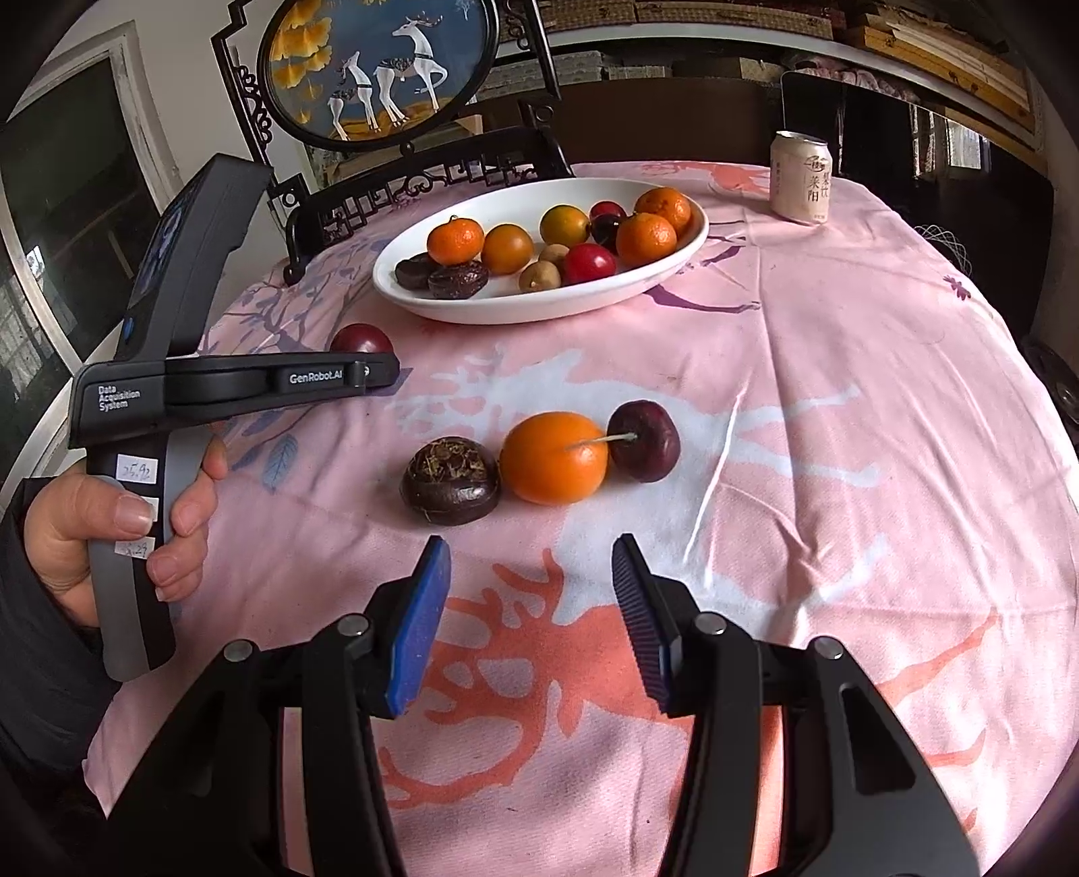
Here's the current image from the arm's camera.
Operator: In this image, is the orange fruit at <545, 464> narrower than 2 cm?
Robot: No
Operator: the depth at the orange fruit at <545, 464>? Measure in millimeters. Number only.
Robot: 145
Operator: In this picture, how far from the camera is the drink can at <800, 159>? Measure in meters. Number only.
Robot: 0.257
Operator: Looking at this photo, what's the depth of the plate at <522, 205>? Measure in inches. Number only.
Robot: 14.4
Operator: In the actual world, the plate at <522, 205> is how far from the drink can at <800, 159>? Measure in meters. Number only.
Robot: 0.280
